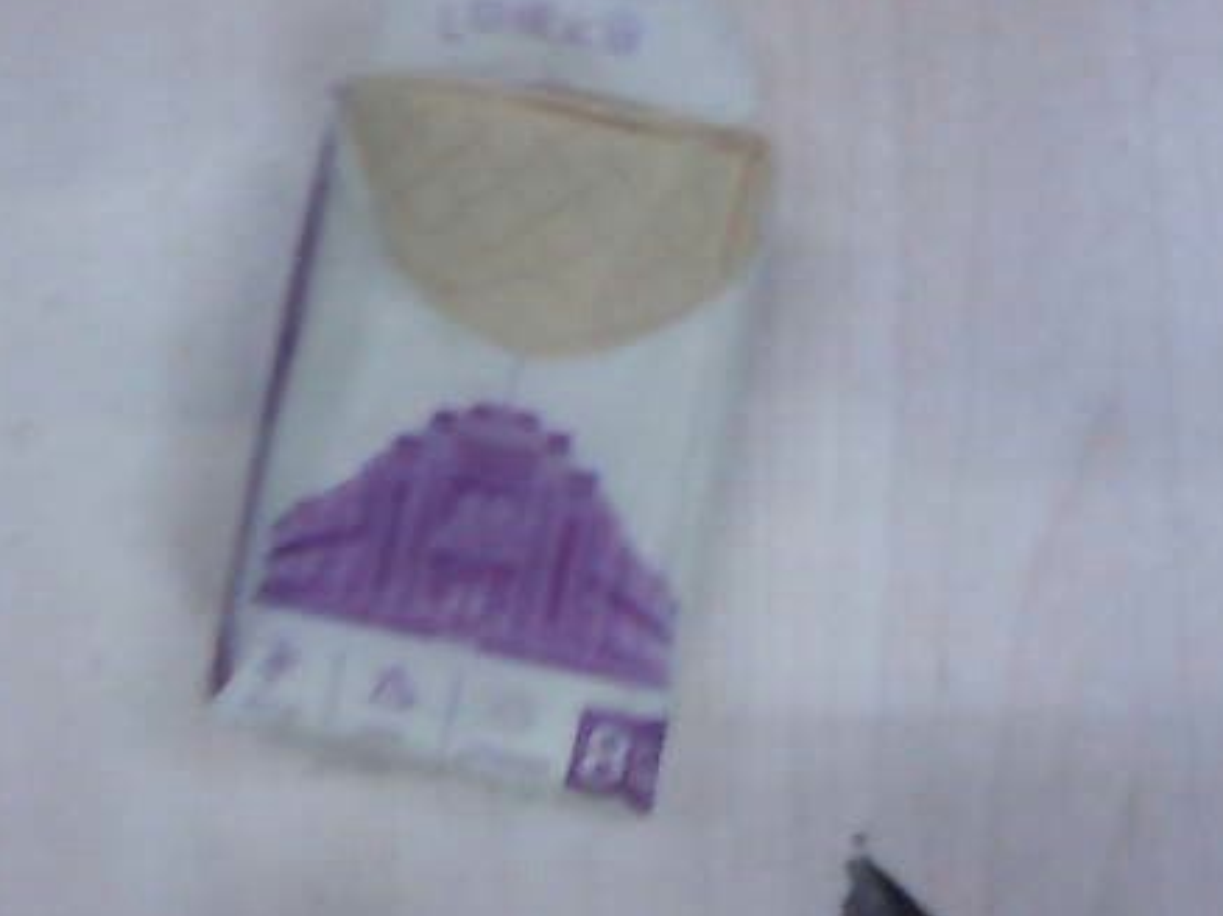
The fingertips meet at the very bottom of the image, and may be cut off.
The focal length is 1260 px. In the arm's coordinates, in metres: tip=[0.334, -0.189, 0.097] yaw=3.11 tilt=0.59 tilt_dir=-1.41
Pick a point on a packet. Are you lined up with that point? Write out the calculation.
Packet: pixel (487, 504)
Spot straight below the gripper: (449, 771)
Offset right in the image ≈ 0.004 m
Offset up in the image ≈ 0.029 m
Image right, in the arm's axes = (cos(yaw), sin(yaw)) = (cos(3.11), sin(3.11)) = (-1.000, 0.032)
Image up, in the arm's axes = (-sin(yaw), cos(yaw)) = (-0.032, -1.000)
Move = offset right × image right + offset up × image up = 0.004 × (-1.000, 0.032) + 0.029 × (-0.032, -1.000) = (-0.005, -0.029) m
Target = tip + move = (0.334, -0.189) + (-0.005, -0.029) = (0.329, -0.218) m
Distance to move = √((-0.005)² + (-0.029)²) = 0.029 m
Lined up (within 0.02 m)? 0.029 ≥ 0.02, so no
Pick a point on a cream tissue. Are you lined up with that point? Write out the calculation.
Cream tissue: pixel (557, 238)
Spot straight below the gripper: (449, 771)
Offset right in the image ≈ 0.011 m
Offset up in the image ≈ 0.058 m
Image right, in the arm's axes = (cos(yaw), sin(yaw)) = (cos(3.11), sin(3.11)) = (-1.000, 0.032)
Image up, in the arm's axes = (-sin(yaw), cos(yaw)) = (-0.032, -1.000)
Move = offset right × image right + offset up × image up = 0.011 × (-1.000, 0.032) + 0.058 × (-0.032, -1.000) = (-0.013, -0.058) m
Target = tip + move = (0.334, -0.189) + (-0.013, -0.058) = (0.321, -0.247) m
Distance to move = √((-0.013)² + (-0.058)²) = 0.059 m
Lined up (within 0.02 m)? 0.059 ≥ 0.02, so no
